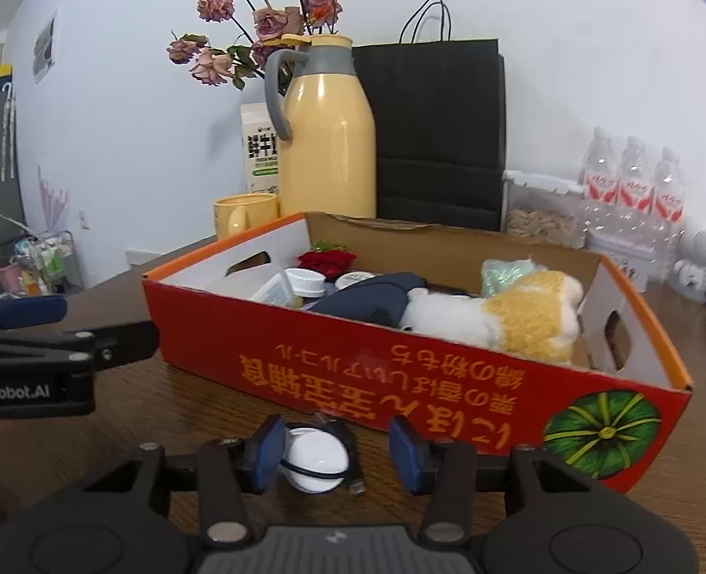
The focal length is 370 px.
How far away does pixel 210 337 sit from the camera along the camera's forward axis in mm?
214

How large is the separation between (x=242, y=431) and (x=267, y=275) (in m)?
0.116

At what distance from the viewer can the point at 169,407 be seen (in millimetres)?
211

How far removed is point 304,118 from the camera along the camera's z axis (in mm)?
447

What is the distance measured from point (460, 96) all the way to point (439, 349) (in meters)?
0.466

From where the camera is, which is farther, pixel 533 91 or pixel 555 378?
pixel 533 91

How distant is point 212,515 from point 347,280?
32.0cm

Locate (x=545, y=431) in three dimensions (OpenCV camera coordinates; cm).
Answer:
(9.0, 6.3, 14.5)

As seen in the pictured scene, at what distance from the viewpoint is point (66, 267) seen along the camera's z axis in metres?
1.458

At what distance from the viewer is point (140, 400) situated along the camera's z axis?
0.709 feet

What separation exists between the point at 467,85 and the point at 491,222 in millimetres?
210

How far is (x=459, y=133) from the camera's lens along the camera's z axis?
1.644ft

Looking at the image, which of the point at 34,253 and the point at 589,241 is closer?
the point at 589,241

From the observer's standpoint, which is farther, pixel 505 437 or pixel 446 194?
pixel 446 194

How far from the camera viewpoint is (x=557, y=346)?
0.176 m

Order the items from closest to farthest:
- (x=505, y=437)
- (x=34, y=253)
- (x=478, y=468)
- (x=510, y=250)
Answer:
1. (x=478, y=468)
2. (x=505, y=437)
3. (x=510, y=250)
4. (x=34, y=253)

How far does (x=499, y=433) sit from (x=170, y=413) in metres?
0.194

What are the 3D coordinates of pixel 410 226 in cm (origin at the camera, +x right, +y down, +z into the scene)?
(5.8, -6.2, 37.6)

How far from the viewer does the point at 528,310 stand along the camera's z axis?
186mm

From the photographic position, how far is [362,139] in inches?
18.72

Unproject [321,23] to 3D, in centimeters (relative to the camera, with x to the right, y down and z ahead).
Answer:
(-3.9, -38.2, 43.2)

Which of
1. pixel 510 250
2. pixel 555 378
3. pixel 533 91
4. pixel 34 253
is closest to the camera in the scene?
pixel 555 378

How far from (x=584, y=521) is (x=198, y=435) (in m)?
0.199
